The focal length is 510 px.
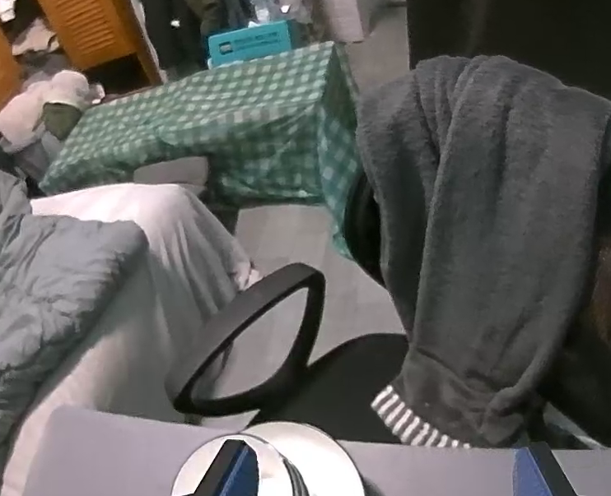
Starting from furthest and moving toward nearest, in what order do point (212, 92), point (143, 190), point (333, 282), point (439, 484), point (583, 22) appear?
1. point (212, 92)
2. point (333, 282)
3. point (143, 190)
4. point (583, 22)
5. point (439, 484)

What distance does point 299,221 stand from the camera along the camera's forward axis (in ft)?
5.428

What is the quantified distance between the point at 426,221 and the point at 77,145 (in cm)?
164.0

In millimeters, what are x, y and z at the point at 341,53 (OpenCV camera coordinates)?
(105, -690, 1700)

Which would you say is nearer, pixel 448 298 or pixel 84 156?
pixel 448 298

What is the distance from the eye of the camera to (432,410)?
650 millimetres

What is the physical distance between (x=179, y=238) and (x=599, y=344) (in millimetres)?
1018

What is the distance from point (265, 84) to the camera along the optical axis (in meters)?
1.626

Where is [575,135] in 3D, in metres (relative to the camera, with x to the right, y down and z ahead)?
(0.222, -0.103, 0.380)

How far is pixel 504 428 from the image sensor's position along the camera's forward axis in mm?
582

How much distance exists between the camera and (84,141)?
5.880ft

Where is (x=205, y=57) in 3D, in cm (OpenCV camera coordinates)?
(-44.3, -81.8, 203.5)

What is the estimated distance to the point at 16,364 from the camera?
2.854 feet

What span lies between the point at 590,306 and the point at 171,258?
38.43 inches

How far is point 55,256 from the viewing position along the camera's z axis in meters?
1.089

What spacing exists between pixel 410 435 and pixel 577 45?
0.745m

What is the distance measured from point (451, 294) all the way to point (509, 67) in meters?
0.278

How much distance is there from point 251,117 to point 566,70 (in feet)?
3.078

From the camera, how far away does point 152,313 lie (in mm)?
1124

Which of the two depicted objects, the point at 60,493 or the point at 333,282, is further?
the point at 333,282

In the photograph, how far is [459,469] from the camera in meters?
0.410

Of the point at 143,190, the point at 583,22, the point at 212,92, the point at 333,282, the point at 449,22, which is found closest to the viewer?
the point at 583,22

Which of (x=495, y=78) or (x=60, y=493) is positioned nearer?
(x=495, y=78)
